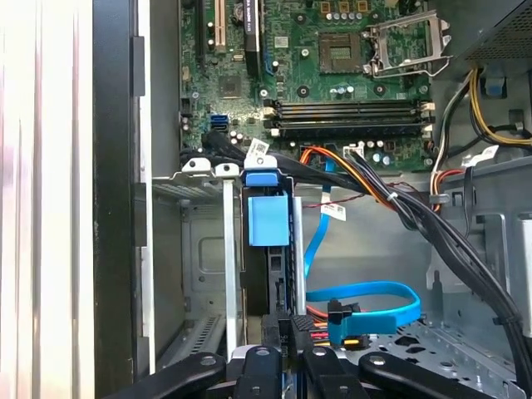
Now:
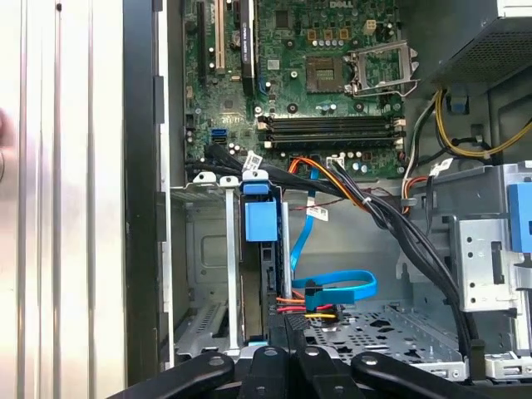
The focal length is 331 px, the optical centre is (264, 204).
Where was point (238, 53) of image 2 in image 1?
[241, 29]
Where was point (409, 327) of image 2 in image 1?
[444, 348]
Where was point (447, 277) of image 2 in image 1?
[496, 288]
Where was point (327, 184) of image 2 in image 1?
[346, 177]
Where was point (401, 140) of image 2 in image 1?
[429, 127]
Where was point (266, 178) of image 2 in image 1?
[274, 166]
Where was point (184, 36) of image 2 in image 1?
[180, 10]
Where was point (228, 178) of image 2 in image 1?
[226, 166]
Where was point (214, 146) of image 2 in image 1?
[213, 134]
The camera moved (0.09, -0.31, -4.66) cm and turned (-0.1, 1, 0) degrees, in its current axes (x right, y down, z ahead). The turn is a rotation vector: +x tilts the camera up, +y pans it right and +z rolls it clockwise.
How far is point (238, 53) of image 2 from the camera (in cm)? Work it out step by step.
Same point in image 1: (241, 29)
Lens distortion: small
Corrected for the turn = (241, 29) rotated by (0.1, -1, 0) degrees = (235, 28)
Parallax in y = 28 - 53 = -25 px
Pixels from centre = 28 - 204 = -176 px
Depth = (focal length * move down - pixels from centre * move ahead) / parallax = (331 * (-0.31) - (-176) * (-4.66)) / (-25) = (-102.61 - 820.16) / (-25) = -922.77 / (-25) = 36.9 cm
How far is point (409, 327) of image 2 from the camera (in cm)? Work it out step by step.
Same point in image 1: (444, 348)
Lens distortion: small
Corrected for the turn = (444, 348) rotated by (0.1, -1, 0) degrees = (436, 346)
Parallax in x = 436 - 409 = 27 px
Pixels from centre = 436 - 264 = 172 px
Depth = (focal length * move right - pixels from centre * move ahead) / parallax = (331 * 0.09 - 172 * (-4.66)) / 27 = (29.79 - (-801.52)) / 27 = 831.31 / 27 = 30.8 cm
